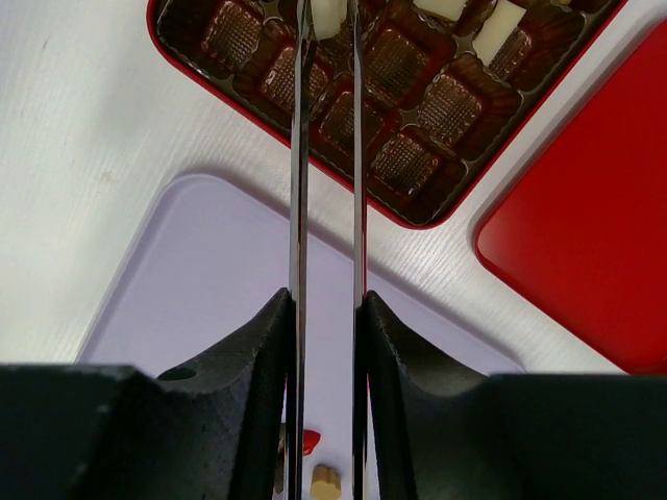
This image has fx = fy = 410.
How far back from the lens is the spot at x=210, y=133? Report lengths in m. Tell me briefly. Looking through the camera, the spot at x=210, y=133 is about 0.263 m away.
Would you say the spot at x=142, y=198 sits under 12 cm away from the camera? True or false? false
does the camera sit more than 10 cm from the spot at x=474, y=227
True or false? true
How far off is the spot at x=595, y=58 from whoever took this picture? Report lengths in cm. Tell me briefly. The spot at x=595, y=58 appears at a camera distance of 24.2 cm.
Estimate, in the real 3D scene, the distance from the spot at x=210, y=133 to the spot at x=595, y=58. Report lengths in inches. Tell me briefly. The distance separating the spot at x=210, y=133 and the spot at x=595, y=58 is roughly 9.5 in.
